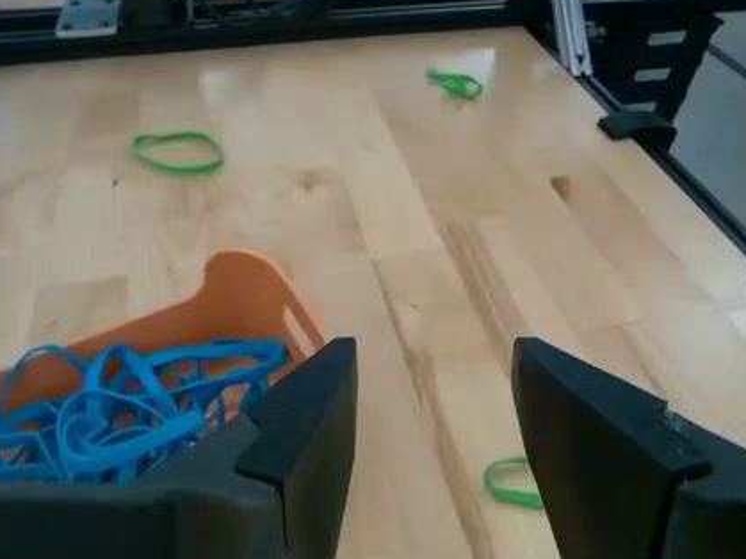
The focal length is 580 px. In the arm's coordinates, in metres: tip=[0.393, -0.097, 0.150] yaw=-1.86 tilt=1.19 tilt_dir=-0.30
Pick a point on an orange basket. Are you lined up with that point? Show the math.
Orange basket: pixel (244, 305)
Where the gripper would land if it went straight down: below the picture
Gap right in the picture: about -0.074 m
Gap up in the picture: about 0.124 m
Picture right, in the arm's axes = (cos(yaw), sin(yaw)) = (cos(-1.86), sin(-1.86)) = (-0.285, -0.958)
Picture up, in the arm's axes = (-sin(yaw), cos(yaw)) = (0.958, -0.285)
Move = gap right * picture right + gap up * picture up = -0.074 * (-0.285, -0.958) + 0.124 * (0.958, -0.285) = (0.140, 0.036) m
Target = tip + move = (0.393, -0.097) + (0.140, 0.036) = (0.533, -0.061) m
Distance to move = sqrt(0.140^2 + 0.036^2) = 0.145 m
Lined up (within 0.02 m)? 0.145 >= 0.02, so no
